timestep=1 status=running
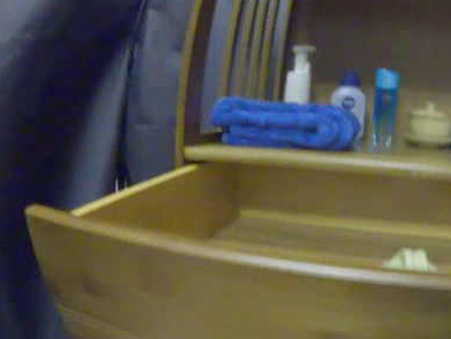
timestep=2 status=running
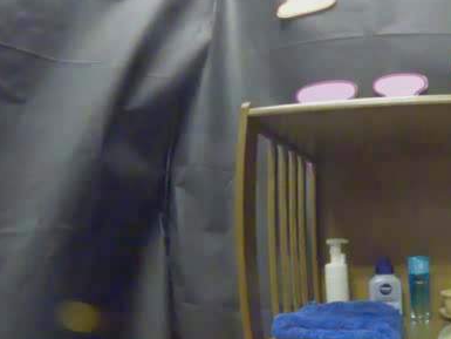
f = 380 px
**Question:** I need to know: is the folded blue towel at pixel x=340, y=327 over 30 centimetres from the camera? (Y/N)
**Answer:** Y

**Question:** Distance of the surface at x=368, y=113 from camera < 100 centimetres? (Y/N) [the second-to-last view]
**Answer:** Y

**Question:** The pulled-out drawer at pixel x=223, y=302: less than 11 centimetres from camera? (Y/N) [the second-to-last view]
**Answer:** N

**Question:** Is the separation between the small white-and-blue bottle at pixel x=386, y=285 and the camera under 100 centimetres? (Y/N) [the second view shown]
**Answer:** Y

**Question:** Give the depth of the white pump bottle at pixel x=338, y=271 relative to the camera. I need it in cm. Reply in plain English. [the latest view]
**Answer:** Looks like 68.1 centimetres.

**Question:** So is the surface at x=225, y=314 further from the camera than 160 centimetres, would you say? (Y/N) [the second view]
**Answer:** N

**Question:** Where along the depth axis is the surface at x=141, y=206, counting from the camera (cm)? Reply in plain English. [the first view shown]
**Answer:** Close to 34.8 centimetres.

